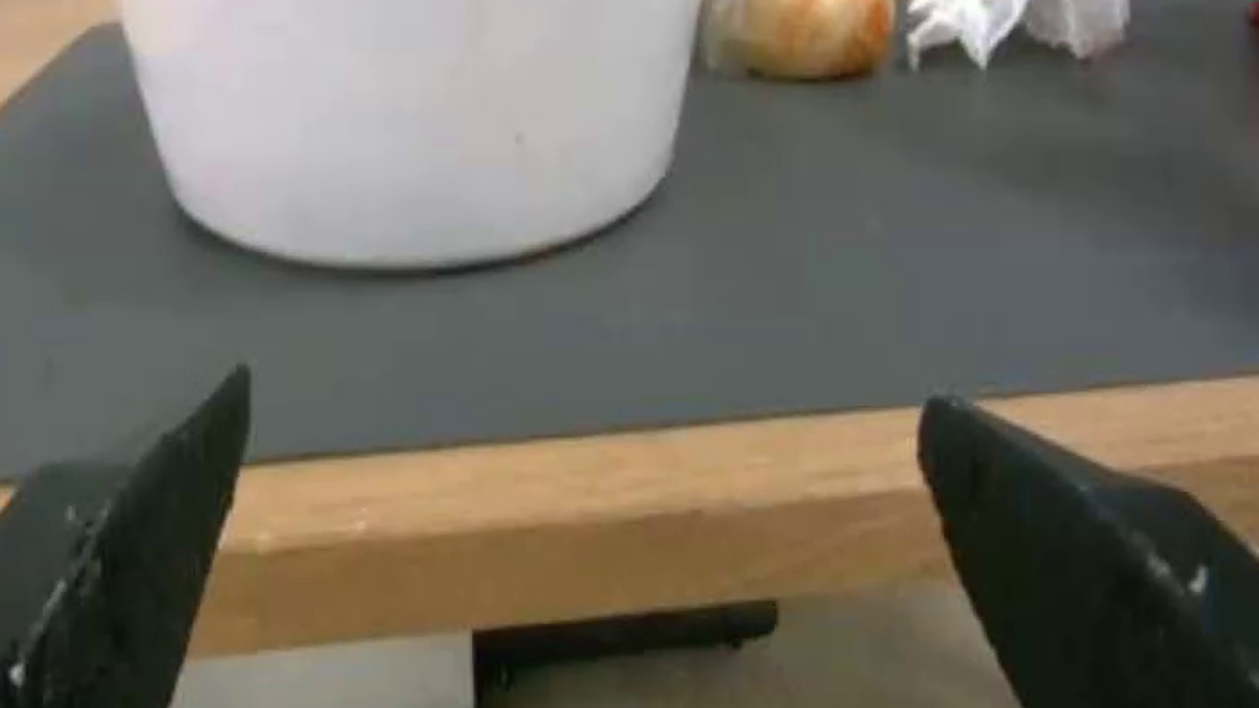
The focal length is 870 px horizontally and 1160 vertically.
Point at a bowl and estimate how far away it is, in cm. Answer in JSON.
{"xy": [410, 29], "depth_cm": 22.0}
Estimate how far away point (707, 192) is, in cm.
31.1
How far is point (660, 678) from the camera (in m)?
1.24
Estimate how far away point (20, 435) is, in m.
0.21
